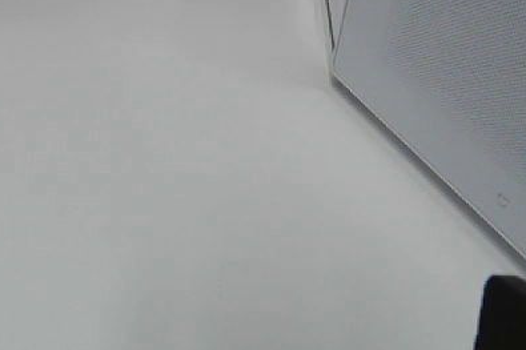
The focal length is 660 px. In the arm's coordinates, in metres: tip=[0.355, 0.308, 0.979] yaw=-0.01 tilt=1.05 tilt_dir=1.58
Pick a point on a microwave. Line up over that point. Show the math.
Microwave: at (498, 39)
Going straight down, the gripper lands: below the image
Error right in the image ≈ 0.162 m
Error up in the image ≈ 0.239 m
Image right, in the arm's axes = (cos(yaw), sin(yaw)) = (cos(-0.01), sin(-0.01)) = (1.000, -0.010)
Image up, in the arm's axes = (-sin(yaw), cos(yaw)) = (0.010, 1.000)
Move = error right * image right + error up * image up = 0.162 * (1.000, -0.010) + 0.239 * (0.010, 1.000) = (0.164, 0.237) m
Target = tip + move = (0.355, 0.308) + (0.164, 0.237) = (0.519, 0.545) m
Length of the move = sqrt(0.164^2 + 0.237^2) = 0.288 m
Lined up already (within 0.02 m)? 0.288 >= 0.02, so no
